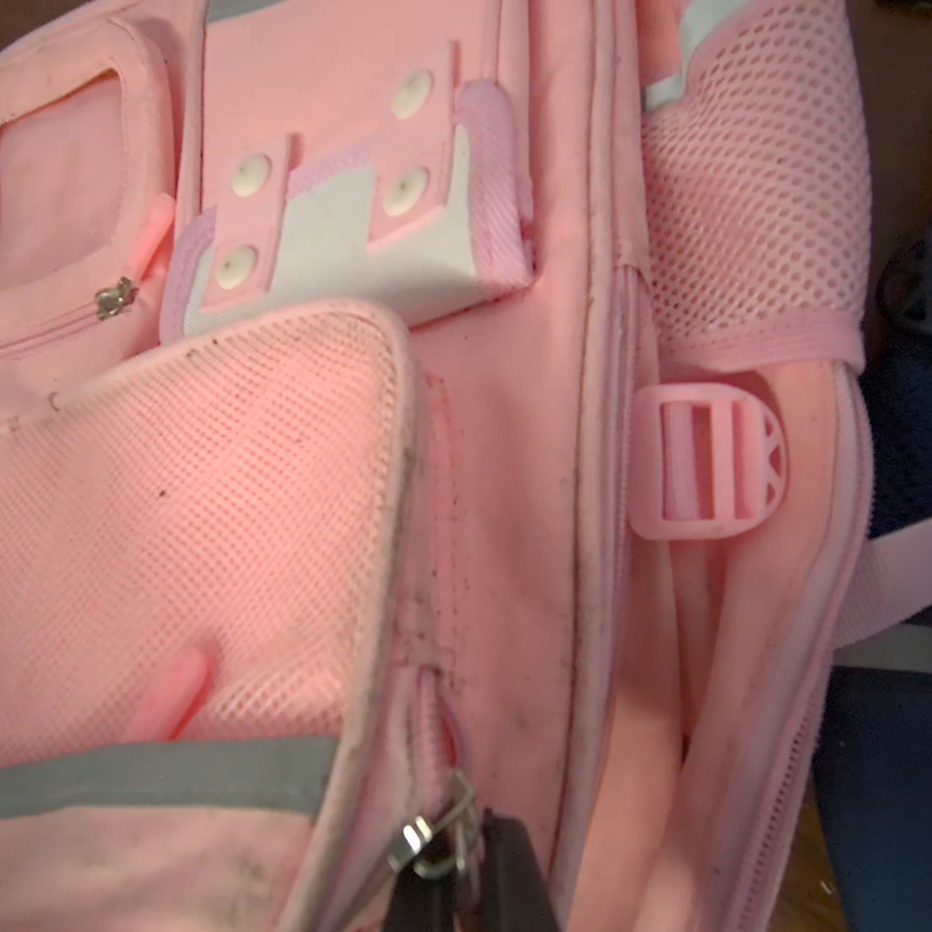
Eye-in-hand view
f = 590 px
<question>Would the metal zipper slider near x=118, y=295 be on the right or left hand side of a person facing the camera head-on? Format: JSON</question>
<answer>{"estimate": "right"}</answer>
<question>Is the metal zipper slider near x=118, y=295 lost if only the right half of the frame is kept? Format: JSON</question>
<answer>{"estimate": "yes"}</answer>
